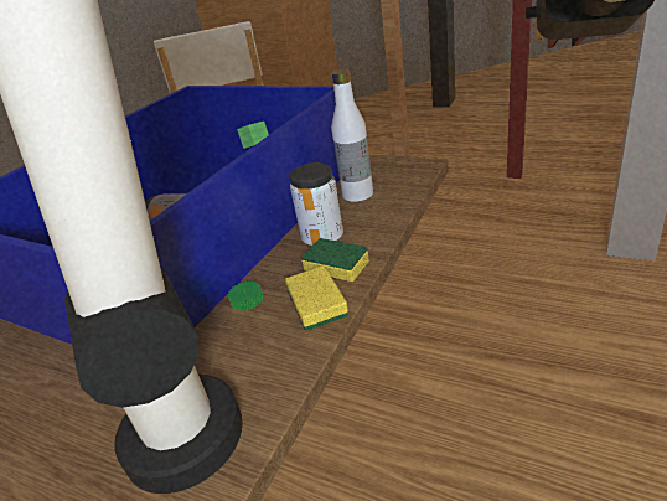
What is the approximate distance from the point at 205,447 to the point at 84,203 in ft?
0.89

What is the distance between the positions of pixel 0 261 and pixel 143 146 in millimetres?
452

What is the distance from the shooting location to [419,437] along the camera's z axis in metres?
1.37

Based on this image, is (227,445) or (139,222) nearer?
(139,222)

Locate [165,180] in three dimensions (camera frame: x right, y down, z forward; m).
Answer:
(-0.373, -0.156, 1.131)

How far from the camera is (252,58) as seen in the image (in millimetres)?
2267

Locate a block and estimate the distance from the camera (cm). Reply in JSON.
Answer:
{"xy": [252, 134], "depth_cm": 99.6}

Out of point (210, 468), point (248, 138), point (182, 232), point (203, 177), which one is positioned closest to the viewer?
point (210, 468)

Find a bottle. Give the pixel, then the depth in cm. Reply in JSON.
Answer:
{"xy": [350, 141], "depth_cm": 87.6}

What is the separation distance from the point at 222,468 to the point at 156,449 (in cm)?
6.8

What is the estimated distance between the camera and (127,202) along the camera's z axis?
38.9 cm

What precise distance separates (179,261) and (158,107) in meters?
0.55

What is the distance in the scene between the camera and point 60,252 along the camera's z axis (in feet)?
1.29

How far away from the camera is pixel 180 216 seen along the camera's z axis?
2.153ft

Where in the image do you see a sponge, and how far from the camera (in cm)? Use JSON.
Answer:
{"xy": [336, 258], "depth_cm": 75.2}

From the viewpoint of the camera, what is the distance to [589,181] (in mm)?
2308

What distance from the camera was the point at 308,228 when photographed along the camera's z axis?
0.81m

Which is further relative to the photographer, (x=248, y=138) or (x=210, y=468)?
(x=248, y=138)

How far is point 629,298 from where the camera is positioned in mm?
1669

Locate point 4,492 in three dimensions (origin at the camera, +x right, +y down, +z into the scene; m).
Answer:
(-0.342, 0.251, 0.542)

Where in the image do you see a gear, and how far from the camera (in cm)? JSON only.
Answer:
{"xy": [246, 295], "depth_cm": 72.8}
